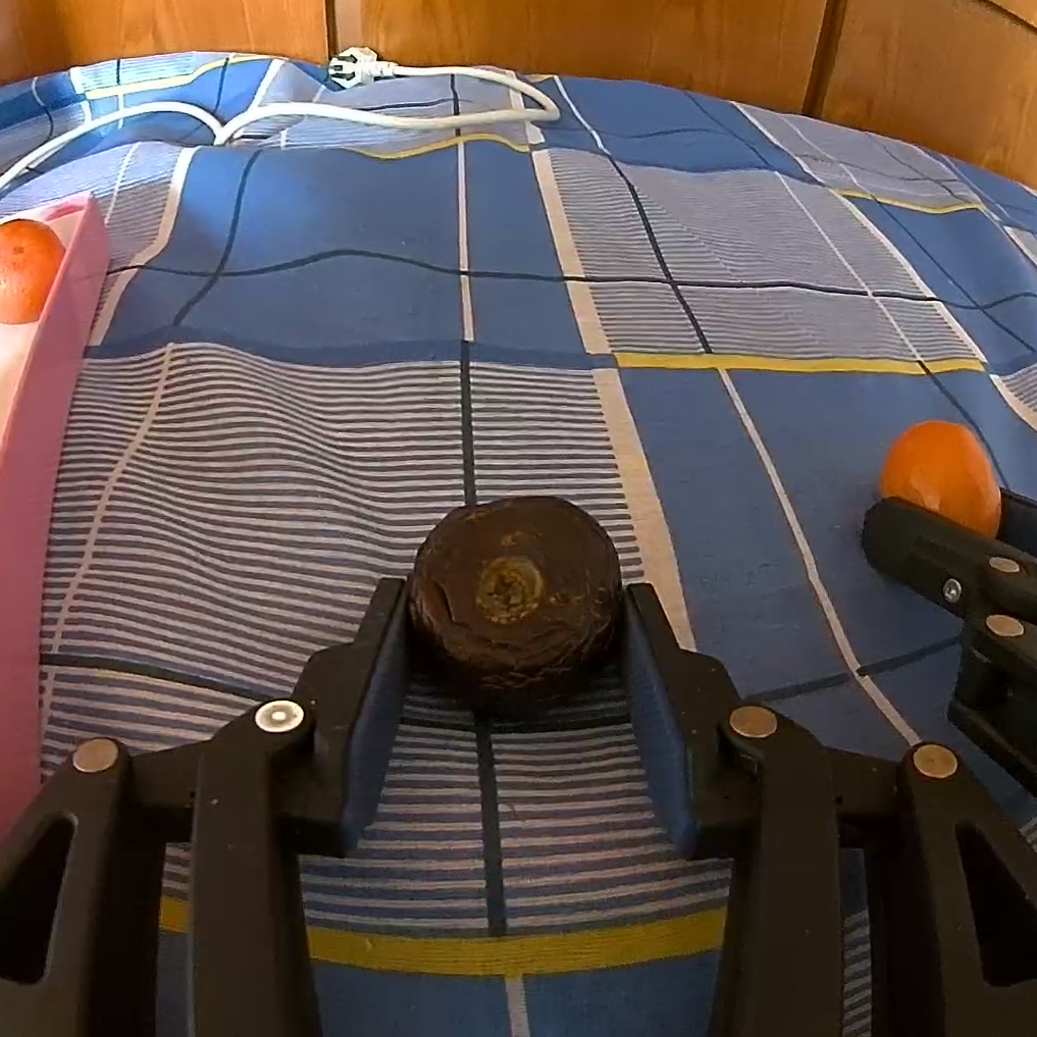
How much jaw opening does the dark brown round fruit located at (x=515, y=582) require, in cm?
3.8 cm
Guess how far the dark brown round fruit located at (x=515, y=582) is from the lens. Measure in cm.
11.1 cm
